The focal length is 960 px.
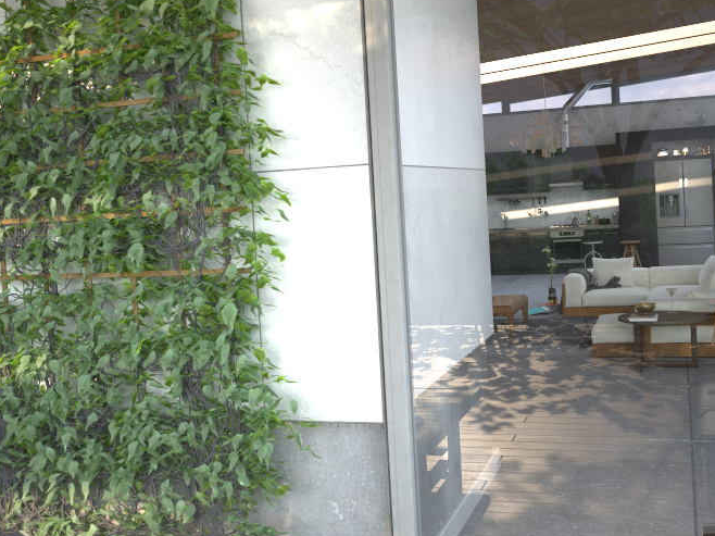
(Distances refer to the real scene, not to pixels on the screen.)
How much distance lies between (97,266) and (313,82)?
117 centimetres

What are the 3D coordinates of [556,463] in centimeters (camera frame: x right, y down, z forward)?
(68, 67, 337)

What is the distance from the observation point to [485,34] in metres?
3.31

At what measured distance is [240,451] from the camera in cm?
343

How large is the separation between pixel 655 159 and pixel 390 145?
0.89 metres

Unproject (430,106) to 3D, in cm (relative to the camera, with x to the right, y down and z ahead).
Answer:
(26, -57, 339)

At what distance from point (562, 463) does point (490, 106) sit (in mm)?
1253

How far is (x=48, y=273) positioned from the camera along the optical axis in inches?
148

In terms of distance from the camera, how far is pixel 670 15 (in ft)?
10.2

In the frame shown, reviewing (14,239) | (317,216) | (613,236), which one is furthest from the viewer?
(14,239)

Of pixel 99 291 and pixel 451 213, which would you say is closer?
pixel 451 213

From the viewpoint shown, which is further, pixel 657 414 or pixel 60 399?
pixel 60 399

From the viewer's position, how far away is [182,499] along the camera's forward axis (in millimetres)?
3559

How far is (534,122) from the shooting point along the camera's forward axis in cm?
329

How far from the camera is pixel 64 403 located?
147 inches

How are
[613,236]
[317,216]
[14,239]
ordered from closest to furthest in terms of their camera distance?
[613,236] → [317,216] → [14,239]

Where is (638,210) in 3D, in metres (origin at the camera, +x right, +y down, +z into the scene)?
(0.93, -0.19, 3.21)

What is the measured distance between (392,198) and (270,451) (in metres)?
1.01

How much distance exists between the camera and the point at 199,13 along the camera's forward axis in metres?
3.47

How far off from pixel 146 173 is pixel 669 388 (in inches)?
78.4

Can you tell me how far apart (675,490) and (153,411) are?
1880 mm

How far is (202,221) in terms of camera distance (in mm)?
3528
